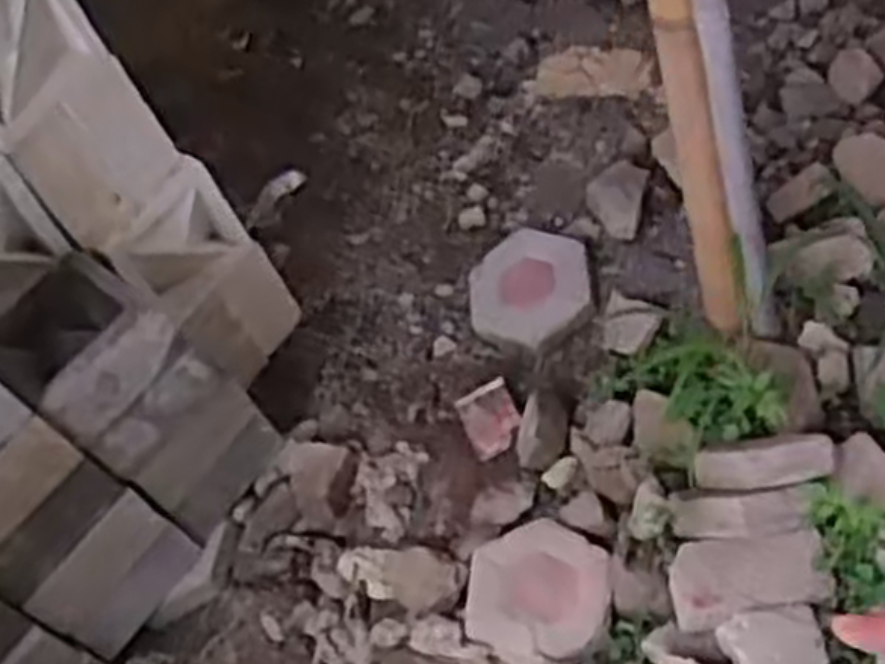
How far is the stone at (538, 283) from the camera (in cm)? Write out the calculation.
Edges: (468, 291), (593, 291)
Actual span ≈ 20.2 cm
Span in the image = 593 − 468 = 125 px
Focal length ≈ 1200 px
Distance = focal length × actual span ÷ span in the image = 1200 × 20.2 ÷ 125 = 193.9 cm
